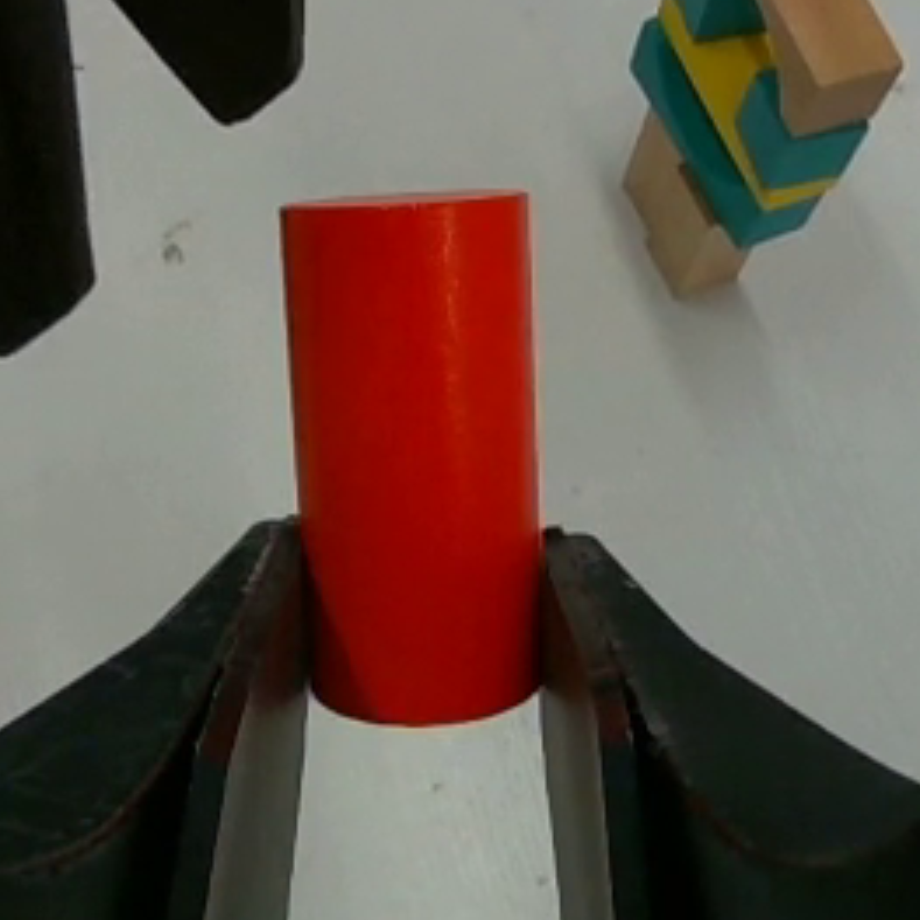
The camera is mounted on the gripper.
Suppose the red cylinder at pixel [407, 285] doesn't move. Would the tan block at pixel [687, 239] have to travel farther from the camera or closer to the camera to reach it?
closer

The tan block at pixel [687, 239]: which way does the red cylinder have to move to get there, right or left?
right

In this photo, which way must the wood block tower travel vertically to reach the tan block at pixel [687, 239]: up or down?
down

